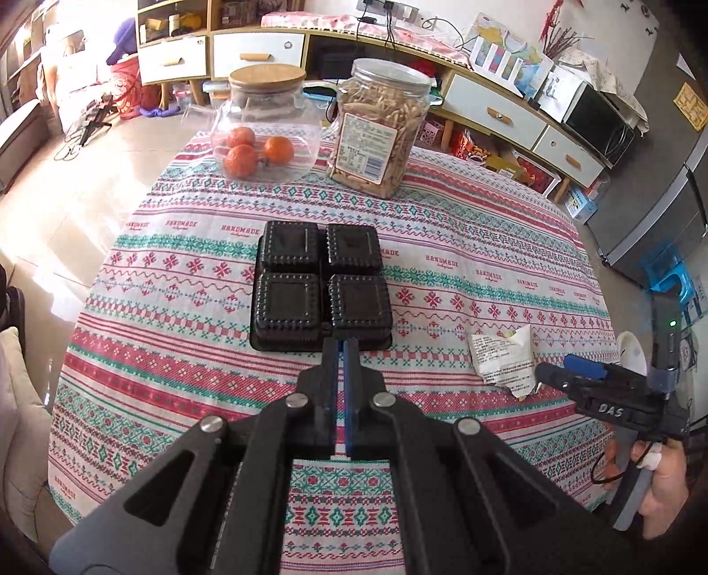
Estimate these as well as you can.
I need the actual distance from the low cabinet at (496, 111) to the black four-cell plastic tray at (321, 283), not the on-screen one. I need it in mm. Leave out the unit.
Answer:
1093
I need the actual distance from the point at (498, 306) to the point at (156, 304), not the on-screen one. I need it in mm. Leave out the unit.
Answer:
348
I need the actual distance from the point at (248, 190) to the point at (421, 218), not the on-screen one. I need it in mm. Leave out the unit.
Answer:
202
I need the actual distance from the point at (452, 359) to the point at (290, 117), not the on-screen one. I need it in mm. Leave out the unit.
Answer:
288
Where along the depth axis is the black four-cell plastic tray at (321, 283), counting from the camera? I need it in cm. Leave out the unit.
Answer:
21.1
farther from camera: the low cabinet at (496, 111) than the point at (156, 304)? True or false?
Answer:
True.
